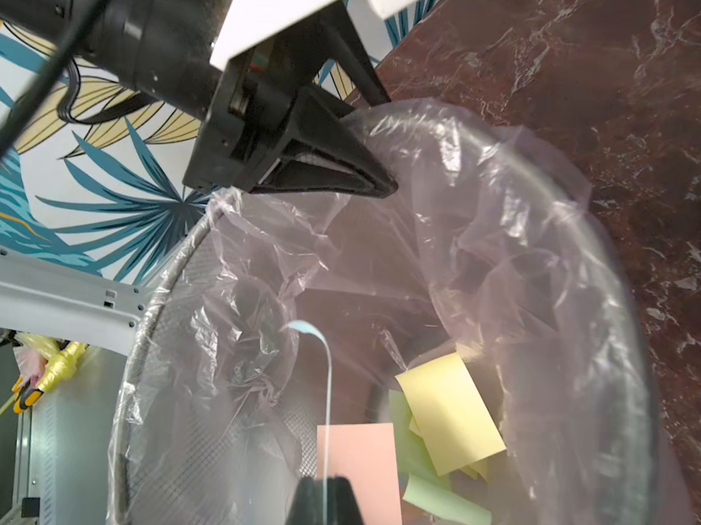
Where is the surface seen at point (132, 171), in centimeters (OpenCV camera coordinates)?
(-35.4, -13.7, 61.2)

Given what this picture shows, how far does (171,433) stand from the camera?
21.2 centimetres

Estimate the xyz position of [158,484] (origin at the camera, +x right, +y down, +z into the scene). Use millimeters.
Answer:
(-101, 108, 195)

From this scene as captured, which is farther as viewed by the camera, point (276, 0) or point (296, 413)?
point (296, 413)

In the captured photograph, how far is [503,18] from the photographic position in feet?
1.795

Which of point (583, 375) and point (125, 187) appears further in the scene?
point (125, 187)

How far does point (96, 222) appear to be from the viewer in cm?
63.4

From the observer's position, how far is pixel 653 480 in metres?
0.097

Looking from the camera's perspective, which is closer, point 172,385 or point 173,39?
point 173,39

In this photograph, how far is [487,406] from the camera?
29.6 centimetres

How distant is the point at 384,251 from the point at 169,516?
18.6 cm

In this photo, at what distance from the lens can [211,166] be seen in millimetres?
168

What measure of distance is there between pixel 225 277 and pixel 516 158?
0.566ft

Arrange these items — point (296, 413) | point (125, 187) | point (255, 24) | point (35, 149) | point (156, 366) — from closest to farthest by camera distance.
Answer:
point (255, 24), point (156, 366), point (296, 413), point (35, 149), point (125, 187)

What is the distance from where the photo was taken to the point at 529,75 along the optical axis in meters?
0.491

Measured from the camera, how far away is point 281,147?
16.6 cm

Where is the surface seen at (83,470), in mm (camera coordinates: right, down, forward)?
(-439, 318, 604)

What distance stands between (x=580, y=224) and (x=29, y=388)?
978 mm

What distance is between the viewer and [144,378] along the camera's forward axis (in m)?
0.213

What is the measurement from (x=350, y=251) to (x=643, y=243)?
0.278 m

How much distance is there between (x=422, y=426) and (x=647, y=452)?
0.716ft

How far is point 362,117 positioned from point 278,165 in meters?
0.047

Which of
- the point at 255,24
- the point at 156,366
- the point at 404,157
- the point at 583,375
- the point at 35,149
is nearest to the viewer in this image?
the point at 583,375
